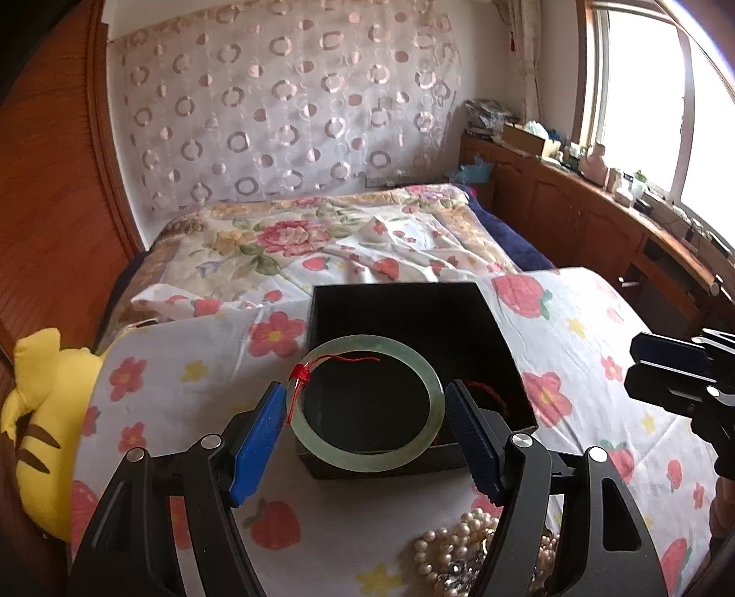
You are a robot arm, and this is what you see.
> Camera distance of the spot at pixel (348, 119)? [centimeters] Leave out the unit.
153.2
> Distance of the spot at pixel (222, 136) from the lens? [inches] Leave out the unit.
53.7
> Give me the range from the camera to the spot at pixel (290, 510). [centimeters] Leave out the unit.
14.0
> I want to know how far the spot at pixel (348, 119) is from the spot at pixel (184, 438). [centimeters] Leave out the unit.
192.5
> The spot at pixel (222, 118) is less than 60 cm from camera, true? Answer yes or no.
No.
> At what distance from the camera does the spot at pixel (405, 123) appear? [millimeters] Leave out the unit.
1609
